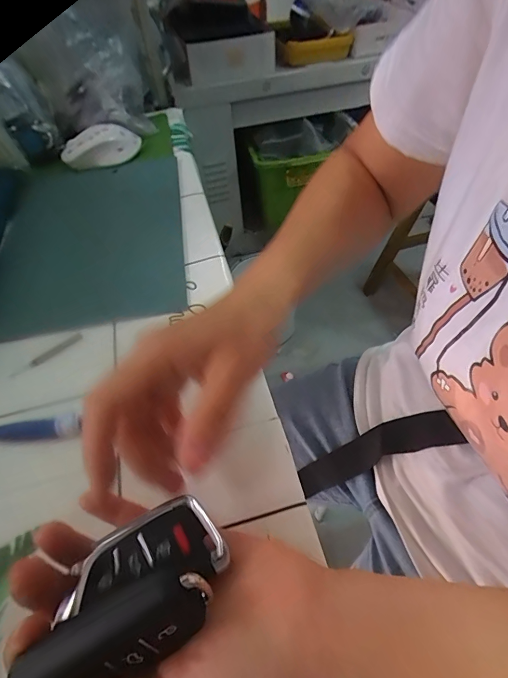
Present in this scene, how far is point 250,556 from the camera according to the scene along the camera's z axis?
17.4 cm

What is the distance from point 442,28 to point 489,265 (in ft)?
0.472

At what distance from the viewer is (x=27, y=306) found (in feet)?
2.093

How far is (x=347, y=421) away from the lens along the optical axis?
42.3cm

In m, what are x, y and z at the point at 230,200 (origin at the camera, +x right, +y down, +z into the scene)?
(-0.081, -0.468, 1.308)

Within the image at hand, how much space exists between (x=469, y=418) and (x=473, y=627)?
112 millimetres

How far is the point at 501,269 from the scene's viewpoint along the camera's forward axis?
0.199 m

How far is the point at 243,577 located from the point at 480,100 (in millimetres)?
270

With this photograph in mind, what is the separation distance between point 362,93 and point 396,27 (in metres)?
0.228

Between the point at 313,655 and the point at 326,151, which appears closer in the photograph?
the point at 313,655

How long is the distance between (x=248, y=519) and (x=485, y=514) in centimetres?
18.3

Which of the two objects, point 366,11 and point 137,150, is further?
point 366,11

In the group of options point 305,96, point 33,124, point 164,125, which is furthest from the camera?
point 305,96

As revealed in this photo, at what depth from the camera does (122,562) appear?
165mm

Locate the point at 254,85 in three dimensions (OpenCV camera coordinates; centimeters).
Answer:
(0.2, -71.2, 108.5)

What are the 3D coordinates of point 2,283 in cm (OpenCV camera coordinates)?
(-36.7, -8.1, 56.3)

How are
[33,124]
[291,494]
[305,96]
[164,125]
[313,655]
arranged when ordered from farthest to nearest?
[305,96]
[164,125]
[33,124]
[291,494]
[313,655]

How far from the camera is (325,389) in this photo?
1.514ft

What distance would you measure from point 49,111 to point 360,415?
0.547 metres

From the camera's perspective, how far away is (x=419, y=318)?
273 millimetres

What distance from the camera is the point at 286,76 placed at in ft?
3.681

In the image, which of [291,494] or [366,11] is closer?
[291,494]

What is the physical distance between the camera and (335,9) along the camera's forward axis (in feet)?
3.481
